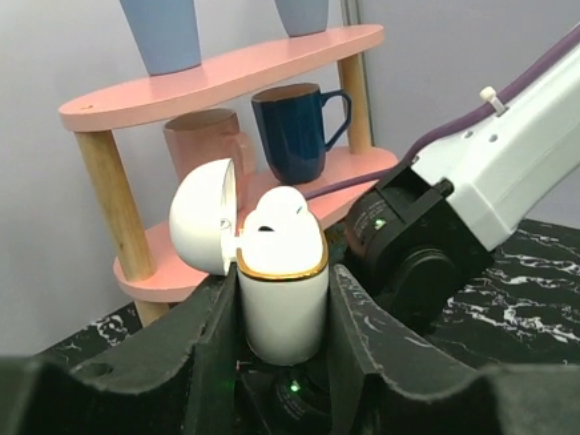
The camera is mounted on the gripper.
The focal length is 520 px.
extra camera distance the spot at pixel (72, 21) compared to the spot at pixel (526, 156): 15.9 inches
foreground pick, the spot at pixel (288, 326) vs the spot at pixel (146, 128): The spot at pixel (288, 326)
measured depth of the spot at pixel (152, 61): 21.6 inches
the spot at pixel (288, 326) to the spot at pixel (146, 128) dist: 28.7 inches
